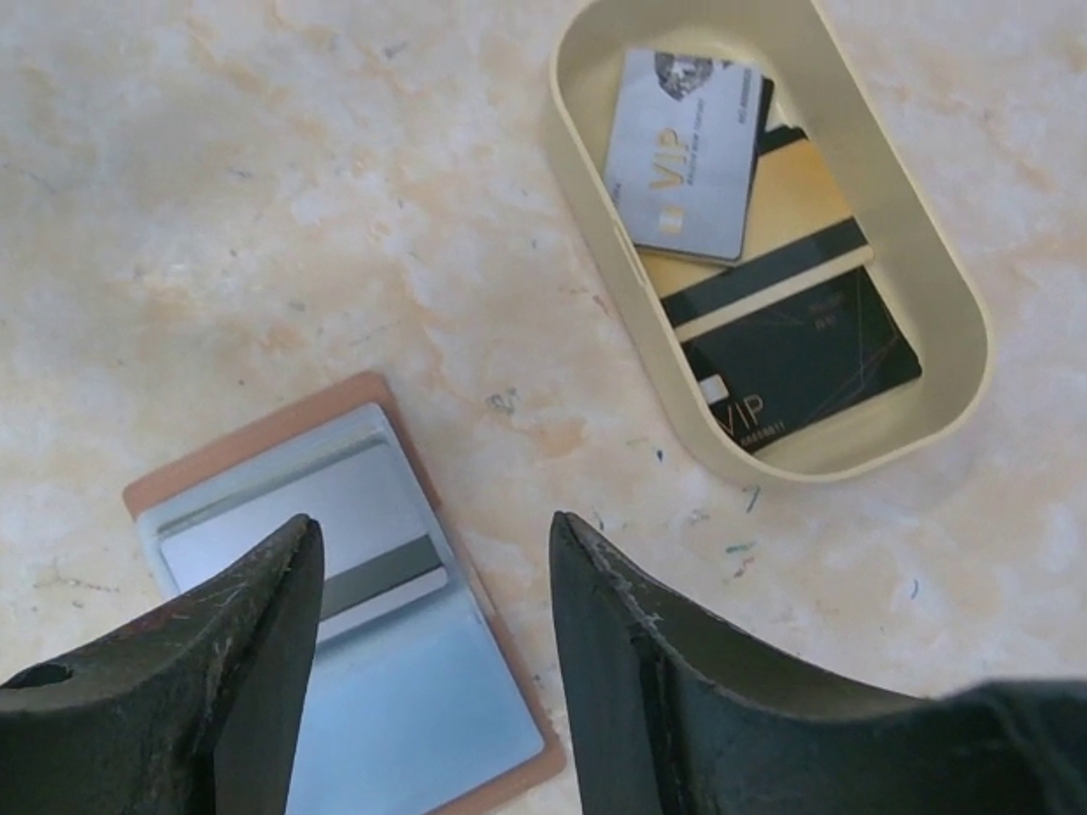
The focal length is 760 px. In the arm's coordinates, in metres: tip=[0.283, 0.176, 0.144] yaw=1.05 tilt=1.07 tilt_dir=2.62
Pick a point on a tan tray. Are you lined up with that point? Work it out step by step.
Tan tray: at (949, 316)
Where the gripper would land if lowered straight down: (439, 551)
Error right in the picture ≈ 0.176 m
Error up in the picture ≈ 0.079 m
Picture right, in the arm's axes = (cos(yaw), sin(yaw)) = (cos(1.05), sin(1.05)) = (0.498, 0.867)
Picture up, in the arm's axes = (-sin(yaw), cos(yaw)) = (-0.867, 0.498)
Move = error right × picture right + error up × picture up = 0.176 × (0.498, 0.867) + 0.079 × (-0.867, 0.498) = (0.019, 0.192) m
Goal = tip + move = (0.283, 0.176) + (0.019, 0.192) = (0.302, 0.368) m
Distance to move = √(0.019² + 0.192²) = 0.193 m
Lined up (within 0.02 m)? 0.193 ≥ 0.02, so no
